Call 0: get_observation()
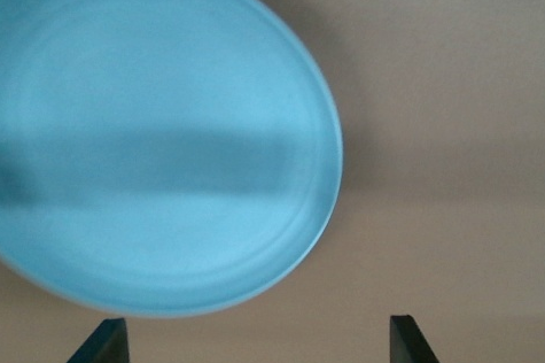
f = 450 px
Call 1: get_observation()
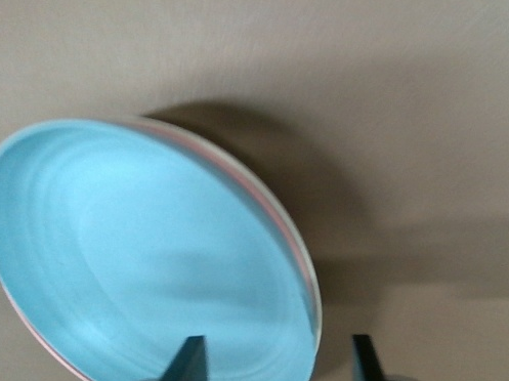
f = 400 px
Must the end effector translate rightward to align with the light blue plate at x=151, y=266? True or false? False
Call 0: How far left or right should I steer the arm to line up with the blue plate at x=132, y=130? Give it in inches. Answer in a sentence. To line the gripper up with the blue plate at x=132, y=130, it needs to move 2.9 inches to the left.
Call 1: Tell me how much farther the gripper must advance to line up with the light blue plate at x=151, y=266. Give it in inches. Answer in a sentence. Depth-wise, along the approach, the light blue plate at x=151, y=266 lies in front of the fingers by 2.5 inches.
